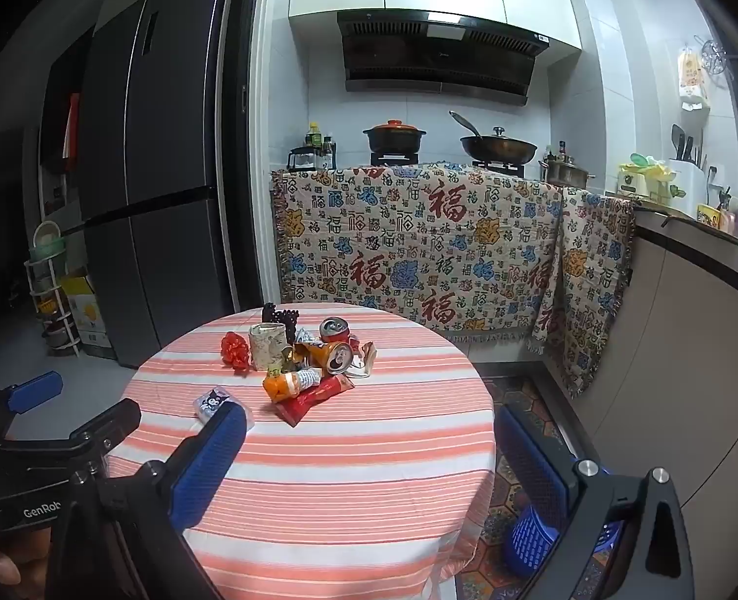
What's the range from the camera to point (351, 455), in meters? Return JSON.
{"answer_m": 0.336}
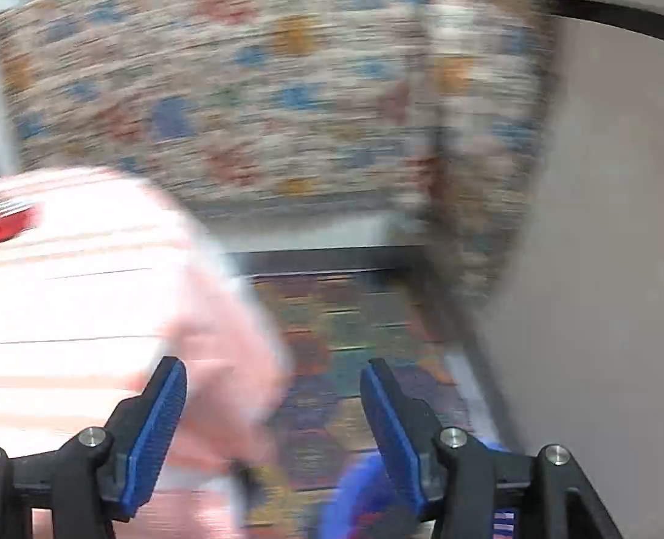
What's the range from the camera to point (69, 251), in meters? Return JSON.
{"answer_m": 0.305}
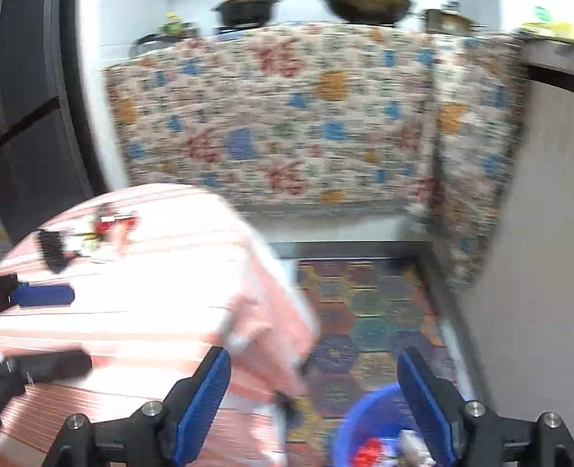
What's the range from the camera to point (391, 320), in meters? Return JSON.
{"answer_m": 0.867}
